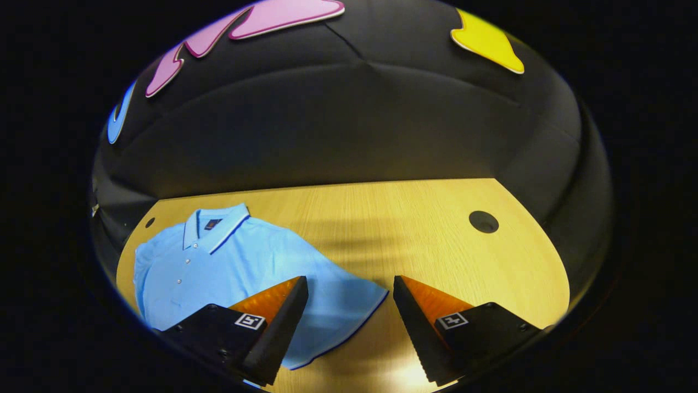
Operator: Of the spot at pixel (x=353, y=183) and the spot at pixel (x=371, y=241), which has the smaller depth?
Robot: The spot at pixel (x=371, y=241).
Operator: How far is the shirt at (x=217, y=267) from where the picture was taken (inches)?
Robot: 7.0 inches.
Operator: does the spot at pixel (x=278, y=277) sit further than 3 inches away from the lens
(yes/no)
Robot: Yes.
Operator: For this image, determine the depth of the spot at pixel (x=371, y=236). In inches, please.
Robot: 8.7 inches.
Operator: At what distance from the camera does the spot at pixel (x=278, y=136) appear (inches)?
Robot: 9.3 inches.
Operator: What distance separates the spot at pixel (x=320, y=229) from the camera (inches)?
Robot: 9.4 inches.
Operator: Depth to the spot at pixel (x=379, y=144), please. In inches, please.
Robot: 10.2 inches.
